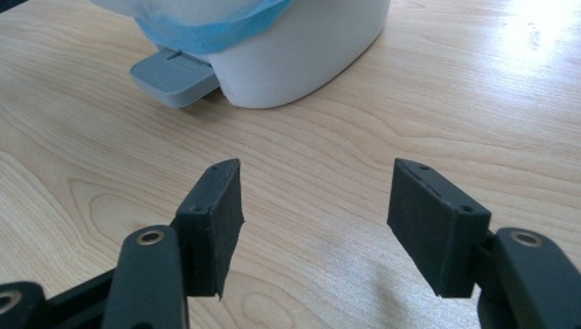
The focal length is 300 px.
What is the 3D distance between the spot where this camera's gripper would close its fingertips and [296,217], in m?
0.045

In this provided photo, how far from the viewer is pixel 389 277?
0.127 meters

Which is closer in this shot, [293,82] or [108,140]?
[293,82]

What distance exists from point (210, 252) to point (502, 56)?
0.235 metres

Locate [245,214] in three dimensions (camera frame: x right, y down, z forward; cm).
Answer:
(-2.3, 2.7, 15.8)

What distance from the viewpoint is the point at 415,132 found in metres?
0.175

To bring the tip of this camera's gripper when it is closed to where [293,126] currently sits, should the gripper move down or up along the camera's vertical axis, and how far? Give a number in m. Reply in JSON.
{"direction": "up", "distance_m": 0.031}

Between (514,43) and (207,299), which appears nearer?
(207,299)

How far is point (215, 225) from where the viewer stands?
2.75 inches

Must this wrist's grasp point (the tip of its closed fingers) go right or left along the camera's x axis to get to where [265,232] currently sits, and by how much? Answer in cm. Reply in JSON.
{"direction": "left", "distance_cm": 2.1}

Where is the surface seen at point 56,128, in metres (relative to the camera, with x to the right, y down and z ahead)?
(-0.186, -0.029, 0.236)

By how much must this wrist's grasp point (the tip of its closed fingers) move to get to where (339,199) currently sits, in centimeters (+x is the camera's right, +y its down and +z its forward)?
(1.7, 1.2, 4.3)

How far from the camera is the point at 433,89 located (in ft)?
0.641

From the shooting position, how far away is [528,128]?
0.164 metres

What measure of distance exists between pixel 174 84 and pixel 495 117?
197 millimetres

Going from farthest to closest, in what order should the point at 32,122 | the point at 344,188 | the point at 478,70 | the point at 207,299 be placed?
1. the point at 32,122
2. the point at 478,70
3. the point at 344,188
4. the point at 207,299

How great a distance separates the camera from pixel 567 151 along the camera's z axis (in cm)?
15.2

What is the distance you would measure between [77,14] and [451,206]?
1.663ft

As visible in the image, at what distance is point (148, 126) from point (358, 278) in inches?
6.99

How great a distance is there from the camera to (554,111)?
0.169m

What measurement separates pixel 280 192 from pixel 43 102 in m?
0.249

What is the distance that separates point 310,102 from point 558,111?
144mm

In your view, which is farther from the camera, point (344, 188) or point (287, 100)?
point (287, 100)

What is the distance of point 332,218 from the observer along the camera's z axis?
14.8cm

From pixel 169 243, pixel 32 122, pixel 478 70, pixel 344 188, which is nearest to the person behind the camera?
pixel 169 243

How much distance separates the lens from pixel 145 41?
1.018ft

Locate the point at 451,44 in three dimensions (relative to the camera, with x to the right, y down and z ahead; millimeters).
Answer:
(122, -90, 224)
